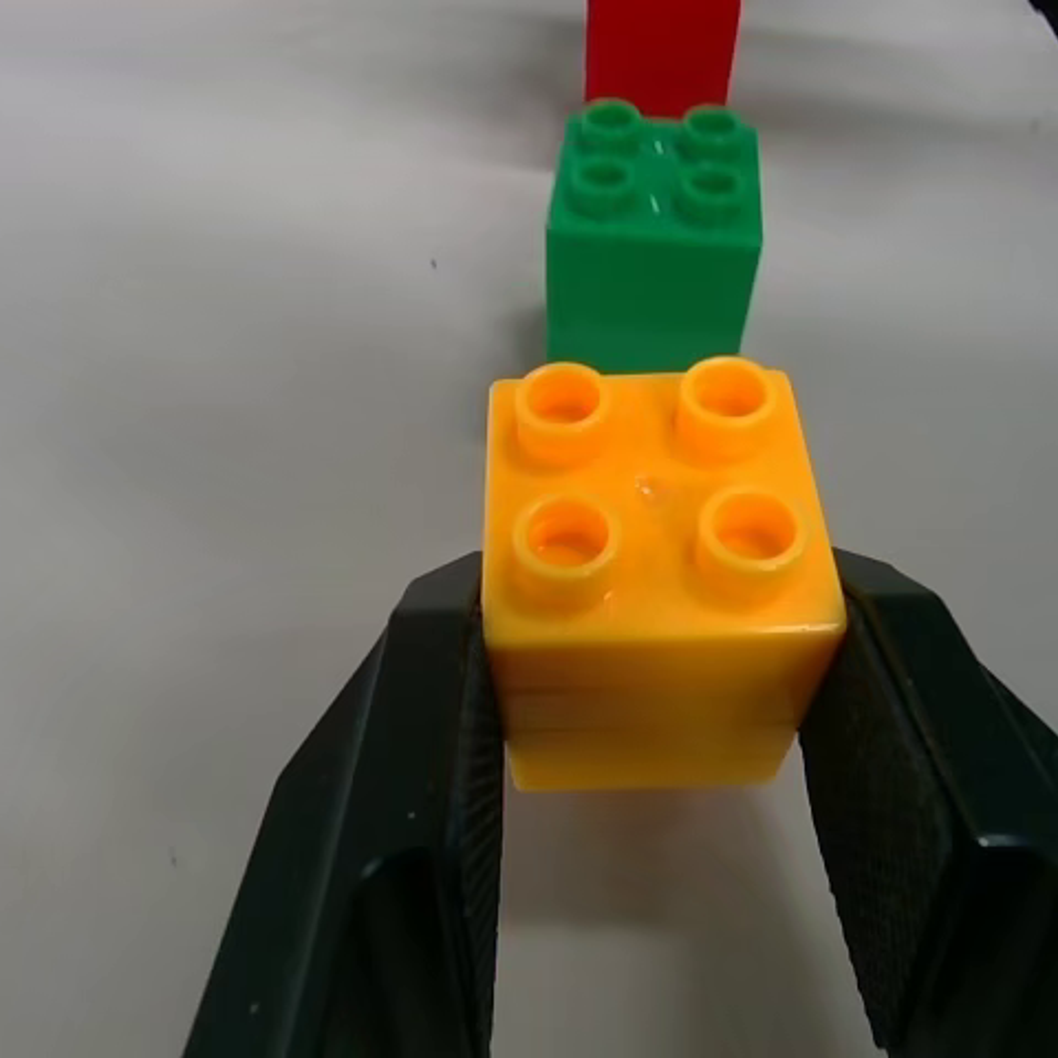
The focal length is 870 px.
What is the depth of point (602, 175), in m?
0.134
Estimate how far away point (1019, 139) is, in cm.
20.9
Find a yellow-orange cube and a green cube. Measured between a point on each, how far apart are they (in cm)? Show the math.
Yellow-orange cube: at (664, 600), depth ≈ 7.7 cm
Green cube: at (655, 208), depth ≈ 13.1 cm
Offset across the image ≈ 5.5 cm
Depth offset = 13.1 - 7.7 = 5.4 cm
Distance = sqrt(offset across the image^2 + depth offset^2) = sqrt(5.5^2 + 5.4^2) = 7.7 cm
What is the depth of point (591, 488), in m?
0.085
